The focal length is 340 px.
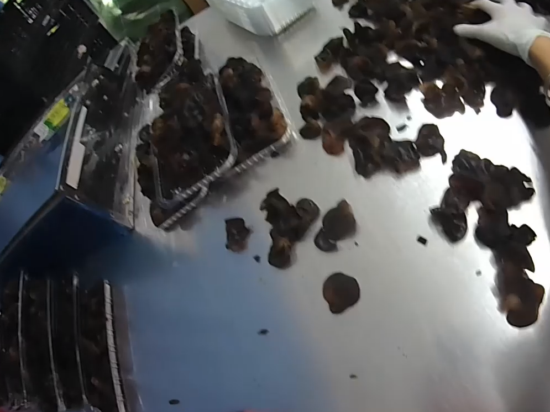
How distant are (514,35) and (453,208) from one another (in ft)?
0.724

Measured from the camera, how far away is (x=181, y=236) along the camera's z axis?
46.5 centimetres

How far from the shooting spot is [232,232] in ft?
1.340

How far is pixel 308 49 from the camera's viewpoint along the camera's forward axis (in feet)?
1.797

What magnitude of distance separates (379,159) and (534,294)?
218mm

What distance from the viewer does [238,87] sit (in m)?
0.458

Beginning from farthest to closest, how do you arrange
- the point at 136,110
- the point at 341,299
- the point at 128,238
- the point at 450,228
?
1. the point at 136,110
2. the point at 128,238
3. the point at 341,299
4. the point at 450,228

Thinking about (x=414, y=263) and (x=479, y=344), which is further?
(x=414, y=263)

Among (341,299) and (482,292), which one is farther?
(341,299)

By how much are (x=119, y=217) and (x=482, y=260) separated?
0.502 m

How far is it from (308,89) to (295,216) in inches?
7.16

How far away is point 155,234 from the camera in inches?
19.36

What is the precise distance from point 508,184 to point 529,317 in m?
0.136

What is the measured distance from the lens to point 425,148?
1.116 ft

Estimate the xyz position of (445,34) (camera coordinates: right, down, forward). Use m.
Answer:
(0.211, -0.235, 0.369)

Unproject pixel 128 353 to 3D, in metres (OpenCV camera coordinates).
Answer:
(-0.236, 0.212, 0.447)

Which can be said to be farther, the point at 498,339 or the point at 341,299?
the point at 341,299

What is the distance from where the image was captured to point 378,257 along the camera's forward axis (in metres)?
0.329

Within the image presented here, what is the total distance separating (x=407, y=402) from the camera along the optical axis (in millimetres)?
267

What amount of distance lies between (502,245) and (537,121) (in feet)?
0.553

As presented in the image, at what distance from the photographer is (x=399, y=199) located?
34.2 centimetres

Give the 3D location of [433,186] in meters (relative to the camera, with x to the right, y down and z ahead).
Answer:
(0.166, -0.022, 0.331)

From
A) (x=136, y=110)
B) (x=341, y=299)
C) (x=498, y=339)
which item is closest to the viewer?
(x=498, y=339)
